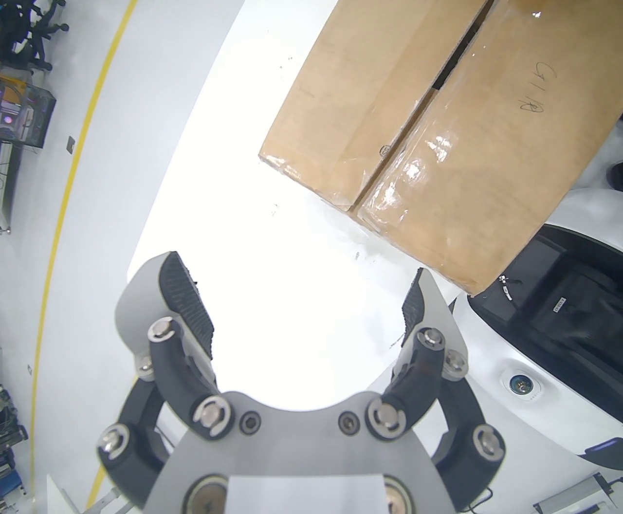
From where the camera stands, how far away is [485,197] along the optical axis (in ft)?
0.56

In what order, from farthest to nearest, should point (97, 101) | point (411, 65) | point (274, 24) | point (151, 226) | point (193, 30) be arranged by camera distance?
1. point (97, 101)
2. point (193, 30)
3. point (151, 226)
4. point (274, 24)
5. point (411, 65)

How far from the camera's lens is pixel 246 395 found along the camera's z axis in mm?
64

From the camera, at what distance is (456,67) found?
166mm

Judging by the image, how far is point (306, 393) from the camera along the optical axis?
43.3cm

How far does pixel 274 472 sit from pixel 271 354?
16.89 inches

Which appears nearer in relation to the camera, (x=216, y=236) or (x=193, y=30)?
(x=216, y=236)

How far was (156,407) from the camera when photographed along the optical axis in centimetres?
7.7

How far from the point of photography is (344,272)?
387 mm

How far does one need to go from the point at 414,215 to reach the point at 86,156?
92.23 inches

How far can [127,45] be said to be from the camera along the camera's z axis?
4.533 feet

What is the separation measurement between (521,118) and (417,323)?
18.2 cm

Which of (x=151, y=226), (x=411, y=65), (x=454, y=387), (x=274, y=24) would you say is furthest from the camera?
(x=151, y=226)

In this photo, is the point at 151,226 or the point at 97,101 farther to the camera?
the point at 97,101

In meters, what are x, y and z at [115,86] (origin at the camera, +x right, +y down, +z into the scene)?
(-1.262, -1.159, 1.446)

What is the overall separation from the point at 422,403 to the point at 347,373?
14.83 inches

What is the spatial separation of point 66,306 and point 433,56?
9.413 feet

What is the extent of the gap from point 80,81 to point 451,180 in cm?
265.5

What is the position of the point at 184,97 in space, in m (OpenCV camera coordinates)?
(-0.658, -0.898, 1.243)

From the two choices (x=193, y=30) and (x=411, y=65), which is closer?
(x=411, y=65)

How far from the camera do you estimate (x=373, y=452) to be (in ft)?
0.17

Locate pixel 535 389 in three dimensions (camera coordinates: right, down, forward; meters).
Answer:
(0.530, 0.298, 0.485)

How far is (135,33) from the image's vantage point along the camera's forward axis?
1348mm
